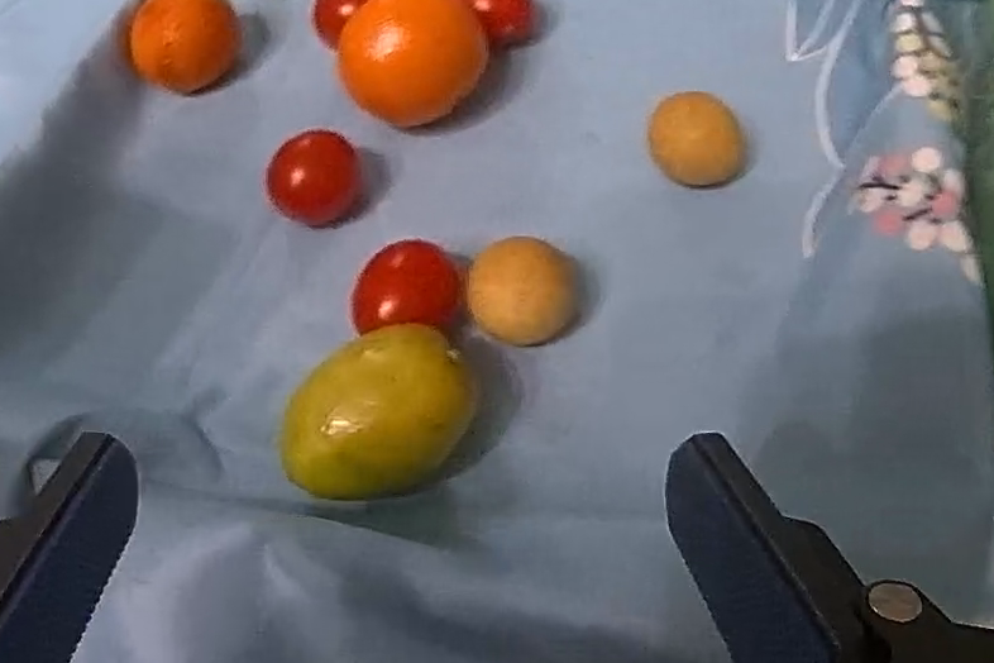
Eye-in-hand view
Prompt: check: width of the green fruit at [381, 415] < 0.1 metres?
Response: Yes.

